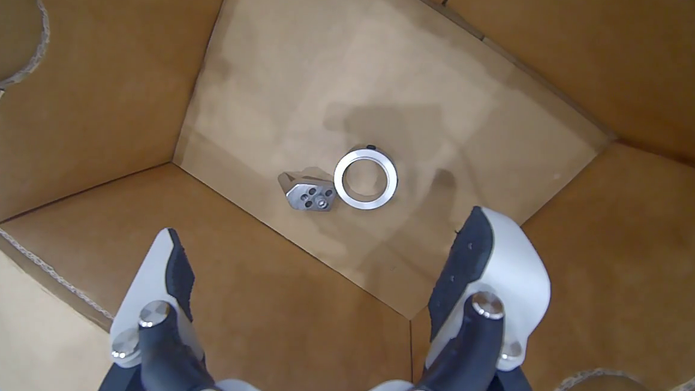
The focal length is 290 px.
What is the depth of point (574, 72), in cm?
14.0
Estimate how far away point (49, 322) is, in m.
0.156
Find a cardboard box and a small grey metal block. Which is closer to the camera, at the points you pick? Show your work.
Cardboard box: at (130, 128), depth ~ 21.2 cm
Small grey metal block: at (306, 194), depth ~ 23.8 cm
Depths: 21.2 < 23.8
Closer: cardboard box
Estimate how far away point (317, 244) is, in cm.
28.1
